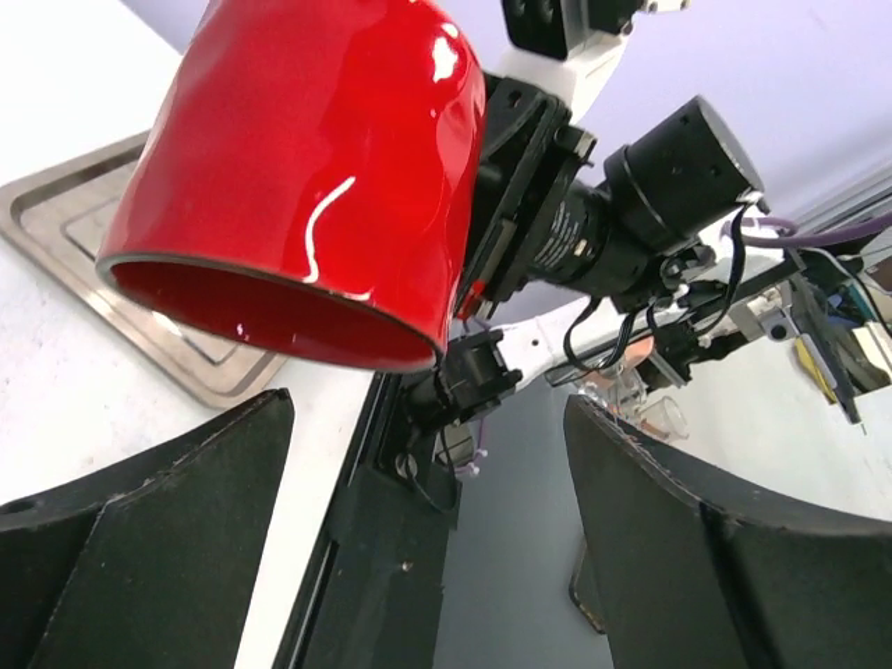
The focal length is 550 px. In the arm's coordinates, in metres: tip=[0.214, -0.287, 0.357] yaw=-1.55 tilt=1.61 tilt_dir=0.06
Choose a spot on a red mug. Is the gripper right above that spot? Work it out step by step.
Red mug: at (293, 219)
Where the gripper would land: (56, 636)
Error right in the image: about -0.058 m (measured in the arm's xy plane; from this camera angle, the point appears right of the landing spot)
Error up in the image: about 0.002 m
Image right, in the arm's axes = (cos(yaw), sin(yaw)) = (cos(-1.55), sin(-1.55)) = (0.021, -1.000)
Image up, in the arm's axes = (-sin(yaw), cos(yaw)) = (1.000, 0.021)
Move = error right * image right + error up * image up = -0.058 * (0.021, -1.000) + 0.002 * (1.000, 0.021) = (0.001, 0.058) m
New position = tip + move = (0.214, -0.287) + (0.001, 0.058) = (0.215, -0.229) m
Distance to move = sqrt(0.001^2 + 0.058^2) = 0.058 m
Lined up (within 0.02 m)? 0.058 >= 0.02, so no
